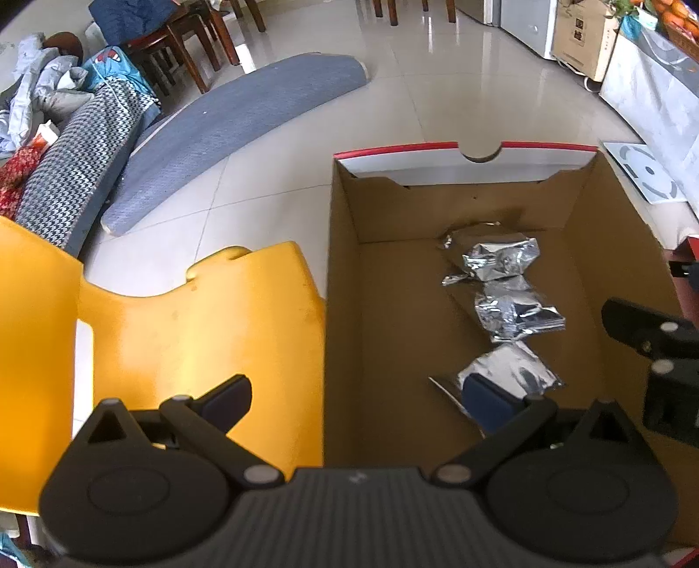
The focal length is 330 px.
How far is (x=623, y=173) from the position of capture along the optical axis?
649 mm

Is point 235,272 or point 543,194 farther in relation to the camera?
point 235,272

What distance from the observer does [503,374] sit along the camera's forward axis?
8.80 inches

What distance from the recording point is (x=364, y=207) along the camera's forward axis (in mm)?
285

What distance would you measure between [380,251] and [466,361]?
13.8 cm

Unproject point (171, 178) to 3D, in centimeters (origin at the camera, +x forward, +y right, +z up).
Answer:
(81.4, -55.7, 37.0)

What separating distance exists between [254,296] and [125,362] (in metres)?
0.192

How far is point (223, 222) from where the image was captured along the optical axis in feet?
2.514

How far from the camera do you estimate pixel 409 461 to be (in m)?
0.235

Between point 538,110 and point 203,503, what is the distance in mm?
1198

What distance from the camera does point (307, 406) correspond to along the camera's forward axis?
26.9cm

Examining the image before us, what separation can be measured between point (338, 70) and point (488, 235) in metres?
0.972

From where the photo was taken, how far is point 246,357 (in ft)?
0.988

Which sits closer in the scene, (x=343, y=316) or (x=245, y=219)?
(x=343, y=316)

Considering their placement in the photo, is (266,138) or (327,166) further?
(266,138)

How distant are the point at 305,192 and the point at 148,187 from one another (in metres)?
0.507

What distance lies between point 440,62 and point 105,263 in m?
1.444

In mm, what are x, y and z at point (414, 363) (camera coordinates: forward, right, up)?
(271, 49, -53)

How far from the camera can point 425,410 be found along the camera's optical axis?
0.252 metres

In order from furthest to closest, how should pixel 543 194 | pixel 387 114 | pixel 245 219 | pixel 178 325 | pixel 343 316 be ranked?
pixel 387 114 > pixel 245 219 > pixel 178 325 > pixel 543 194 > pixel 343 316

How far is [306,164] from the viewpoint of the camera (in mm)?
811

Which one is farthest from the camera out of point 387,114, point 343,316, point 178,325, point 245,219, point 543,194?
point 387,114

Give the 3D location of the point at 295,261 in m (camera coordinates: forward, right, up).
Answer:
(0.335, -0.064, 0.042)
